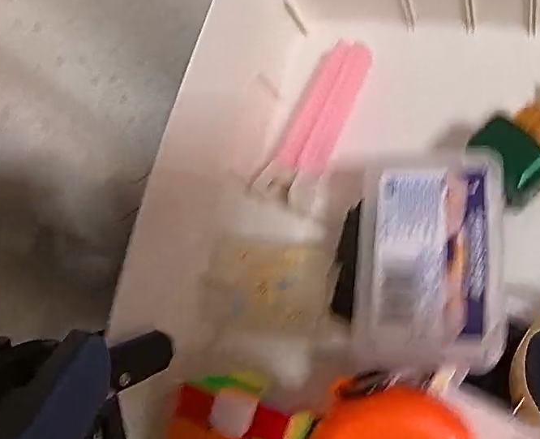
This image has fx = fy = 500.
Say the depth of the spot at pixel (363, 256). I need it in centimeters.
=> 20.1 cm
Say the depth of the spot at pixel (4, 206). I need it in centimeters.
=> 24.5 cm
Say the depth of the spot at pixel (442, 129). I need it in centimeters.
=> 25.7 cm
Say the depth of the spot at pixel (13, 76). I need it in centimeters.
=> 22.4 cm
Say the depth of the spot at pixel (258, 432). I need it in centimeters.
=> 20.1 cm
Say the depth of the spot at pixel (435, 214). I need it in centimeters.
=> 19.1 cm
